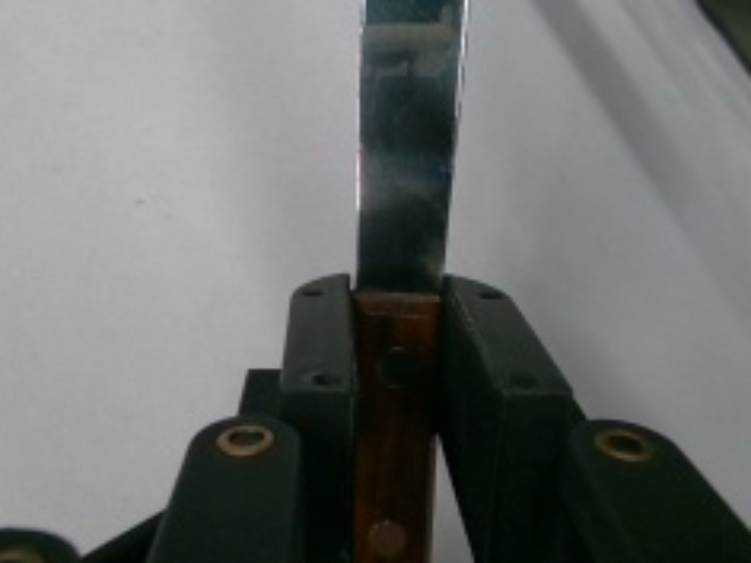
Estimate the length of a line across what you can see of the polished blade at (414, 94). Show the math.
Real size ≈ 1.1 cm
Edge pixels: (360, 93), (455, 96)
Size in the image = √((455 - 360)² + (96 - 93)²) = 95 px
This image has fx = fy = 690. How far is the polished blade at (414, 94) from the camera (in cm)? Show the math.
Distance = focal length × real size / size in the image = 690 × 1.1 / 95 = 8.0 cm
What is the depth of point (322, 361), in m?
0.074
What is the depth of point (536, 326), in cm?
14.3
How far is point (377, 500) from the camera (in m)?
0.087
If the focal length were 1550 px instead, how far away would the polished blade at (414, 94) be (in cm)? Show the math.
Distance = focal length × real size / size in the image = 1550 × 1.1 / 95 = 17.9 cm
